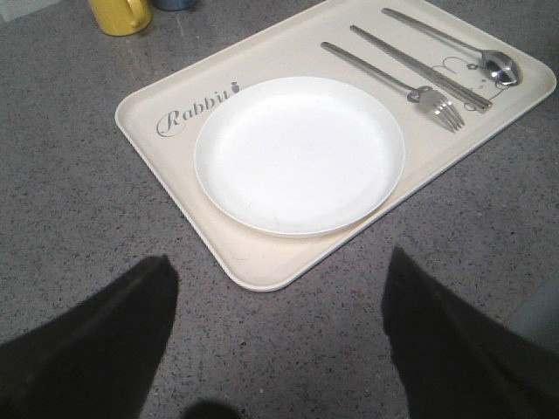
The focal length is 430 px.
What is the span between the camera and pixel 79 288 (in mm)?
332

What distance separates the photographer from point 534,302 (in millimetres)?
303

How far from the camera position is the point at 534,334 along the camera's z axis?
290 millimetres

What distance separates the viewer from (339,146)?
0.40 m

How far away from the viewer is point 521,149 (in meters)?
0.38

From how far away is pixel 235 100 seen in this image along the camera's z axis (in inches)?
16.43

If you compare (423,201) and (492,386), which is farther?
(423,201)

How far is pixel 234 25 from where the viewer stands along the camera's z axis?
20.83 inches

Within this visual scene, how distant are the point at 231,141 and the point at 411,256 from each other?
0.19 meters

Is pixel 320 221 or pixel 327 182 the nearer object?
pixel 320 221

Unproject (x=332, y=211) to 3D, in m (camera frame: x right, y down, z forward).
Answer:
(0.043, 0.018, 0.353)

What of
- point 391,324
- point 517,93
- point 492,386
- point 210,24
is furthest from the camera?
point 210,24

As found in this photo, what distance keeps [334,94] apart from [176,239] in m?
0.21

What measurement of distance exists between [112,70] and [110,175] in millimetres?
160

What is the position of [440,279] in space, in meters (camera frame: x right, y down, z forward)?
(0.118, 0.066, 0.317)

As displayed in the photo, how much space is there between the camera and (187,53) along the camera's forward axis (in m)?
0.50

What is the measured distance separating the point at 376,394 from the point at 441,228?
0.453 ft

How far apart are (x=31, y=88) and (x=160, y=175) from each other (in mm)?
221

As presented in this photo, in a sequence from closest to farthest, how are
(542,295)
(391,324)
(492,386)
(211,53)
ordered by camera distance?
(492,386), (391,324), (542,295), (211,53)

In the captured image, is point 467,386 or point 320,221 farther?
point 320,221

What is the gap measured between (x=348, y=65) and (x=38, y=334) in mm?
440

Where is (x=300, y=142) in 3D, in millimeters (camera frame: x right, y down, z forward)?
(19, -45, 402)

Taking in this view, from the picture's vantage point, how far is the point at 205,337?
0.994ft
